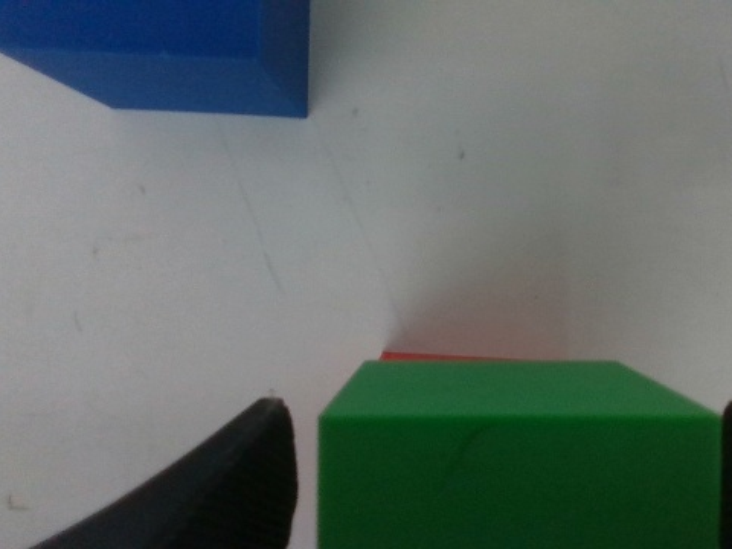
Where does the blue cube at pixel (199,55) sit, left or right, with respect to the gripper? Left
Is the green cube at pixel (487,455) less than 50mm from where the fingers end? Yes
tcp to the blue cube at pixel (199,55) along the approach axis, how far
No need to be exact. ~3cm
